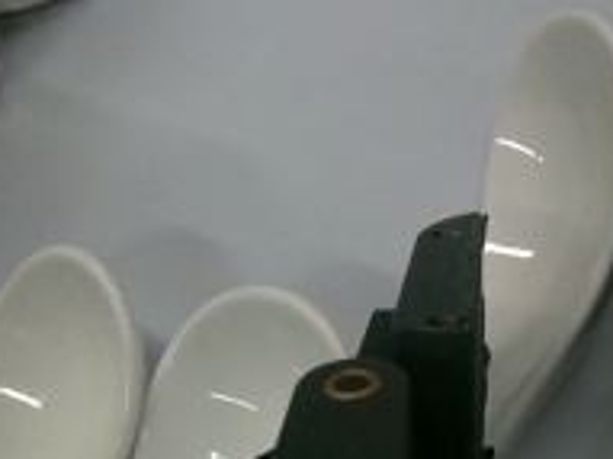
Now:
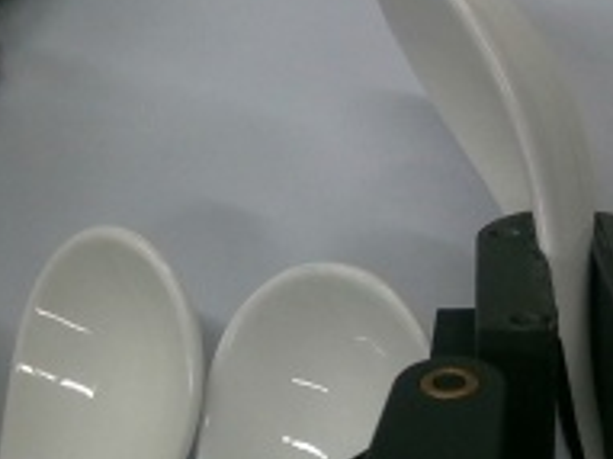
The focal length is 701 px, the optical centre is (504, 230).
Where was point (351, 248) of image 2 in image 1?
[304, 276]
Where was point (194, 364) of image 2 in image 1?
[133, 380]
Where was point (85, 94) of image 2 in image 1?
[72, 123]
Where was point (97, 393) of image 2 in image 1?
[45, 405]
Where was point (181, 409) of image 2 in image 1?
[119, 424]
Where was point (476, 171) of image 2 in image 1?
[428, 205]
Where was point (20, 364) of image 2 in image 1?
out of view
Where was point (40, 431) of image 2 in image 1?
out of view
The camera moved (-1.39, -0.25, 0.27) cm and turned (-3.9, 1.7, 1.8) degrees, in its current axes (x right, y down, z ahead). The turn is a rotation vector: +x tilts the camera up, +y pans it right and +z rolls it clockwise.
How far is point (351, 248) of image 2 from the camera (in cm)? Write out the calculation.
Match in image 1: (304, 276)
Lens distortion: small
Without the rotation = (304, 276) rotated by (3.9, -1.7, -1.8) degrees = (283, 235)
Parallax in x = 283 − 351 = -68 px
Pixels from centre = 283 − 504 = -221 px
Depth = (focal length × move right − pixels from centre × move ahead) / parallax = (701 × (-1.39) − (-221) × 0.27) / (-68) = (-974.39 − (-59.67)) / (-68) = -914.72 / (-68) = 13.5 cm
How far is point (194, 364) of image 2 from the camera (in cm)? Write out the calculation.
Match in image 1: (133, 380)
Lens distortion: small
Without the rotation = (133, 380) rotated by (3.9, -1.7, -1.8) degrees = (115, 345)
Parallax in x = 115 − 194 = -79 px
Pixels from centre = 115 − 504 = -389 px
Depth = (focal length × move right − pixels from centre × move ahead) / parallax = (701 × (-1.39) − (-389) × 0.27) / (-79) = (-974.39 − (-105.03)) / (-79) = -869.36 / (-79) = 11.0 cm
